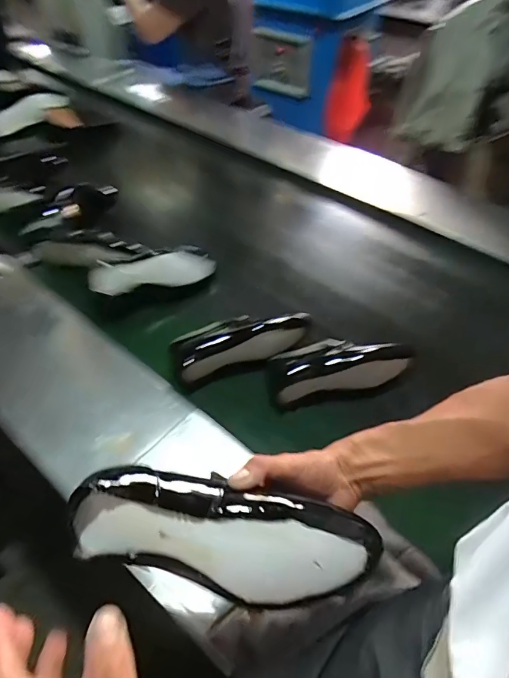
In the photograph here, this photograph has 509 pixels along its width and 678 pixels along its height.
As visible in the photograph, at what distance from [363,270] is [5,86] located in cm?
149.2

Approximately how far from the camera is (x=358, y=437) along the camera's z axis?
17.81 inches

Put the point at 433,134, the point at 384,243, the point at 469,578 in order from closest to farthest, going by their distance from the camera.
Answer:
the point at 469,578
the point at 384,243
the point at 433,134

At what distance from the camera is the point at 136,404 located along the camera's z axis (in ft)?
2.46

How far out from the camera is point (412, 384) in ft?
2.67

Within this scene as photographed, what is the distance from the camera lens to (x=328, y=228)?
1148 mm

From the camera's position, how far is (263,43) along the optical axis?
7.239 feet

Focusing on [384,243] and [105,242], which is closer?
[105,242]

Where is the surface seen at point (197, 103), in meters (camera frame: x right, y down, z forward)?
(-0.211, -0.873, 1.634)

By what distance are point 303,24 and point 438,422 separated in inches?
91.61

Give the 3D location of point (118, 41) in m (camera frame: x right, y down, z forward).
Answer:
(-0.624, -1.371, 2.026)

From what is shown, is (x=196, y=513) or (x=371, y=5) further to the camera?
(x=371, y=5)

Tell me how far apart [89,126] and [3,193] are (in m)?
0.53

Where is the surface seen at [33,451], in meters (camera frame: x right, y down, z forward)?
(-0.357, 0.181, 0.708)

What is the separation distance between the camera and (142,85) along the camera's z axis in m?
1.90

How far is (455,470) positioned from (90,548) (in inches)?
13.05

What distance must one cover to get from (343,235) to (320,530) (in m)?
0.88

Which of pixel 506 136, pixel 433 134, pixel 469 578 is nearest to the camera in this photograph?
pixel 469 578

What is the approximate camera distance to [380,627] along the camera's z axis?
0.40 m

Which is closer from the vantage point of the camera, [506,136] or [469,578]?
[469,578]

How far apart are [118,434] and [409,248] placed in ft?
2.65

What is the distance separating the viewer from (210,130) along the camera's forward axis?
5.500 feet

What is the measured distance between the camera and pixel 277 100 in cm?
244.7
